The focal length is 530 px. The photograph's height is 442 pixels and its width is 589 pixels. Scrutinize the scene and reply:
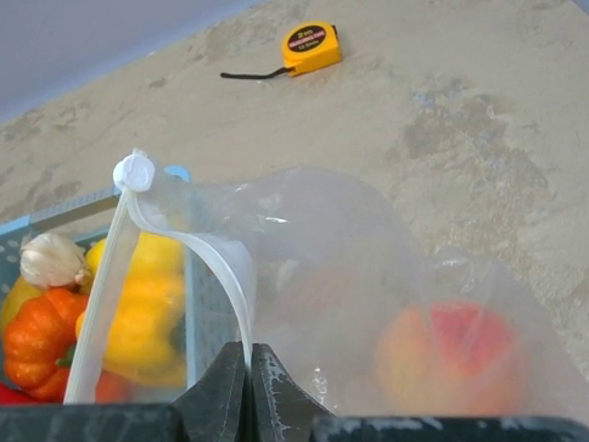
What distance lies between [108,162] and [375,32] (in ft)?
1.007

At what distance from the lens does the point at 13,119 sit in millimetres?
673

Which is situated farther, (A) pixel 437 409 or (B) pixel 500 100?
(B) pixel 500 100

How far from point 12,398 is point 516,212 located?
368 mm

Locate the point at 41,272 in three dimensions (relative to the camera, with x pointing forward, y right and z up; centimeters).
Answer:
(36.7, -18.2, -3.7)

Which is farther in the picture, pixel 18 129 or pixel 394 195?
pixel 18 129

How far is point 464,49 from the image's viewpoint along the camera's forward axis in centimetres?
48.4

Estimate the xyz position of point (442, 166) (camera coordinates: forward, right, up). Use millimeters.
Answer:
(420, 114, 42)

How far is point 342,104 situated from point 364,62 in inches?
2.16

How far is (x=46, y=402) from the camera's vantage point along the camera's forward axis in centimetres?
35.1

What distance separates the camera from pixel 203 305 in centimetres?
33.5

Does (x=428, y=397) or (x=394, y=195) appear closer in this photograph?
(x=428, y=397)

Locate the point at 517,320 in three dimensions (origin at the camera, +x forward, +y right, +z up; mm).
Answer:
(335, 137, -62)

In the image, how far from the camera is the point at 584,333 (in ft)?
1.051

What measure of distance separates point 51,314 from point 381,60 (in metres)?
0.366

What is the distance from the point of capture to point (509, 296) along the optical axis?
0.344m

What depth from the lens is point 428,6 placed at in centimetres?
53.2

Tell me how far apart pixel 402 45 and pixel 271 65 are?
0.135 metres

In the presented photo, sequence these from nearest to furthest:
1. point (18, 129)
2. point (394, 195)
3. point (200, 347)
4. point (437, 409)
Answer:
1. point (437, 409)
2. point (200, 347)
3. point (394, 195)
4. point (18, 129)

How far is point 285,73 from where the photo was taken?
0.544 m

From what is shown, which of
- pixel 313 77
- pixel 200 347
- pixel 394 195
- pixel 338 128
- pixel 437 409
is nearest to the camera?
pixel 437 409

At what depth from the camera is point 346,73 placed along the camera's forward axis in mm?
514
